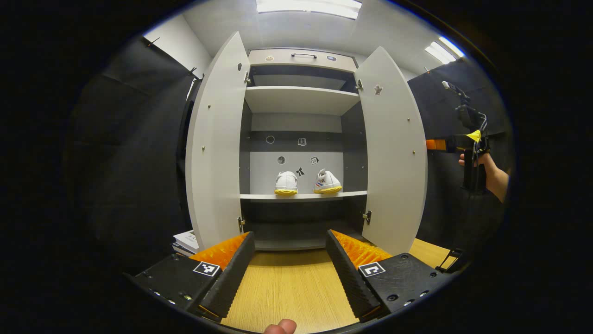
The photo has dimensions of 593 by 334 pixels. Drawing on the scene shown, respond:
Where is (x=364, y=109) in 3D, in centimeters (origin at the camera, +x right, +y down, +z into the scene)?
(27.1, -26.3, 49.0)

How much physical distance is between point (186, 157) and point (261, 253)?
1.964 feet

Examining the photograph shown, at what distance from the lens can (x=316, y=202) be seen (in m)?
0.730

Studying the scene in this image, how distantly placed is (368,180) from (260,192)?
50.4 cm

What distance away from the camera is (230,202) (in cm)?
37.8

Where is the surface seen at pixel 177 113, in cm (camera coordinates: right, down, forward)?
(-84.6, -45.1, 73.9)

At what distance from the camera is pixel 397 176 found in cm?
34.5

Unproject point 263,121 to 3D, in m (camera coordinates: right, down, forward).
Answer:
(-0.162, -0.274, 0.714)

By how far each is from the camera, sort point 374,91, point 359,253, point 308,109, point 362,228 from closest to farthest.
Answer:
1. point 359,253
2. point 374,91
3. point 362,228
4. point 308,109

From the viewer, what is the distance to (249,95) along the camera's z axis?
1.654 feet

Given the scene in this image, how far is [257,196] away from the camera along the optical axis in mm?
470

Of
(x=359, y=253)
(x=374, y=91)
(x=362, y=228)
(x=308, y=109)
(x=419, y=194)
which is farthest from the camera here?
(x=308, y=109)

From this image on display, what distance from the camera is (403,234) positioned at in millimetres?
289

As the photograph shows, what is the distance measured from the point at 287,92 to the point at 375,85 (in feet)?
1.091

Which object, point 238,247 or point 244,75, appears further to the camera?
point 244,75

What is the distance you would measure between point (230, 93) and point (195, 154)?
25.3cm

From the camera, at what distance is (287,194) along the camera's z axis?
17.05 inches

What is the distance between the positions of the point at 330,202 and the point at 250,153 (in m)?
0.497

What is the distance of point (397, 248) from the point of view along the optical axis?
0.291 meters

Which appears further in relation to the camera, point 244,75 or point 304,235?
point 304,235

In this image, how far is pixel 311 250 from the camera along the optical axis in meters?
0.608

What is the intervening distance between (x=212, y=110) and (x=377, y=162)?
0.503 meters
